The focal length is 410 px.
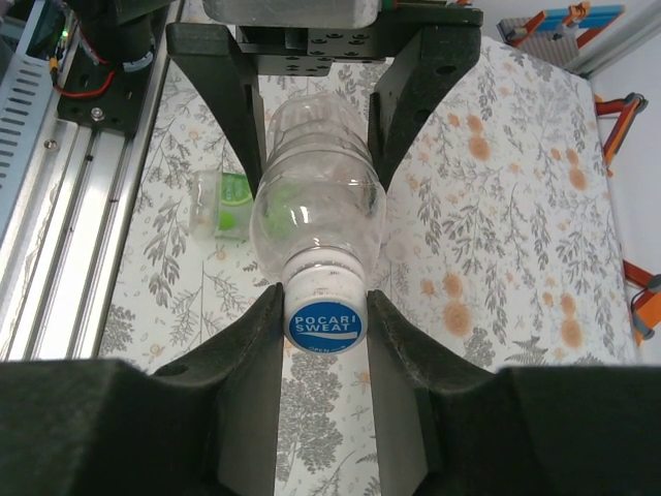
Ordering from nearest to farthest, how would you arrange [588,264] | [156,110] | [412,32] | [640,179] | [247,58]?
[412,32], [247,58], [156,110], [588,264], [640,179]

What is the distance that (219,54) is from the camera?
0.453ft

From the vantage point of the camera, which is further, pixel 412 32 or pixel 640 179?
pixel 640 179

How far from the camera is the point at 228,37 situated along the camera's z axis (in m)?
0.138

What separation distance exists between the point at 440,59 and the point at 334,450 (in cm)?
37.2

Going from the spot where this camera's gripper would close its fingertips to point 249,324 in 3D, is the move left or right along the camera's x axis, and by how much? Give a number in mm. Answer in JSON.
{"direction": "left", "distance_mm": 20}

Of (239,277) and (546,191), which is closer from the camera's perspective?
(239,277)

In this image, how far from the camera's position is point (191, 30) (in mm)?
135

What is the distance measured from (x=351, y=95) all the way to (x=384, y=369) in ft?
1.604

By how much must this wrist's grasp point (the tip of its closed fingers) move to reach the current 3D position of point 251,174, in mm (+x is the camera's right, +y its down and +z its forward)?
(-39, -56, 56)

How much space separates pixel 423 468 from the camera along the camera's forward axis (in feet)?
0.213

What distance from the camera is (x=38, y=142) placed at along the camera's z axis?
37.7 cm

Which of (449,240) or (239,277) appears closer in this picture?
(239,277)

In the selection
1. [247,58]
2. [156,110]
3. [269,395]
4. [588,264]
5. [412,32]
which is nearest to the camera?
[269,395]

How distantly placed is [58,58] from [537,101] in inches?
26.96

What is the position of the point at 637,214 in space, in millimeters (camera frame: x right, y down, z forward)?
(514, -54, 677)

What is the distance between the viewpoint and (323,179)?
16.6 centimetres

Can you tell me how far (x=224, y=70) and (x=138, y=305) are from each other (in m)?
0.288

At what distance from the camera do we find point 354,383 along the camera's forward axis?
1.399 ft

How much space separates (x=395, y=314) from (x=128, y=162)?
1.241 ft

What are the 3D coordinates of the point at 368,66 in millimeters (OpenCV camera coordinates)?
(49, -249, 560)

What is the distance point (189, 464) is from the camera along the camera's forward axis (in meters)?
0.057

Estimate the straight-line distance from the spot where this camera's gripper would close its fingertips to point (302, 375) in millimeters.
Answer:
283

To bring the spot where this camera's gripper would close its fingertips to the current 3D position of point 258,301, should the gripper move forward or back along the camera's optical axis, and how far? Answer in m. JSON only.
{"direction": "back", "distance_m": 0.020}

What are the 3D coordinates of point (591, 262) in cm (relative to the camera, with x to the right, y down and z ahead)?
(39.8, 2.6, 62.0)

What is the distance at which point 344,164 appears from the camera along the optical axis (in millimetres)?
173

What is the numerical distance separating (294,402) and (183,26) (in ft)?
1.143
